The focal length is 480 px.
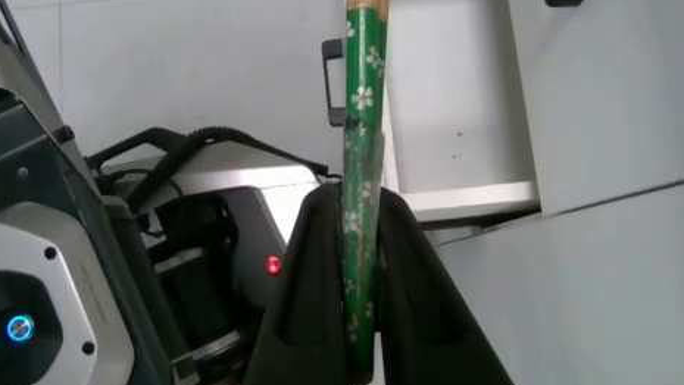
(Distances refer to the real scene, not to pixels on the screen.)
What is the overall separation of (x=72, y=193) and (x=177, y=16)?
886 millimetres

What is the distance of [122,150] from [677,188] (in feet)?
2.466

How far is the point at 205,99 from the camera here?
1011 mm

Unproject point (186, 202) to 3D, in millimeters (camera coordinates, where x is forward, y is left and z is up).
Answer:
(753, 251, -16)

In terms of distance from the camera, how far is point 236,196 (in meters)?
0.740

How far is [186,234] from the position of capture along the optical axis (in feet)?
2.497

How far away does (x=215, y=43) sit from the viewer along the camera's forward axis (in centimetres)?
103.0

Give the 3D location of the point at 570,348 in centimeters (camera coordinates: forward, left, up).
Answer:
(38.5, -18.2, -12.6)

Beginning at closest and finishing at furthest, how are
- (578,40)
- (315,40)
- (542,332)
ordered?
(578,40) < (542,332) < (315,40)

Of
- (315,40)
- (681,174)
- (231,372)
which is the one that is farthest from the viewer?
(315,40)

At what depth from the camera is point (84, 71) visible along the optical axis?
1.038m

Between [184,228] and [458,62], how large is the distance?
481mm

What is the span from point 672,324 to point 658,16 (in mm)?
167

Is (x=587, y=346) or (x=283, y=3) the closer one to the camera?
(x=587, y=346)

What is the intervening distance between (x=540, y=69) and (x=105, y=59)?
3.141ft

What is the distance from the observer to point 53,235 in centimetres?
25.7

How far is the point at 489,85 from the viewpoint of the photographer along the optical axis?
24.34 inches

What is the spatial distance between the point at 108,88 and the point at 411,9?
720 millimetres

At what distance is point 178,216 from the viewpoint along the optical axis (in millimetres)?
756

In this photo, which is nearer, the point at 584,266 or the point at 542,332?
the point at 584,266

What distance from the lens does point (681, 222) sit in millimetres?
256

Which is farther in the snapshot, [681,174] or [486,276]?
[486,276]

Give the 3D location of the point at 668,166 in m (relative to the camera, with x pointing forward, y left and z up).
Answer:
(0.264, -0.175, 0.014)
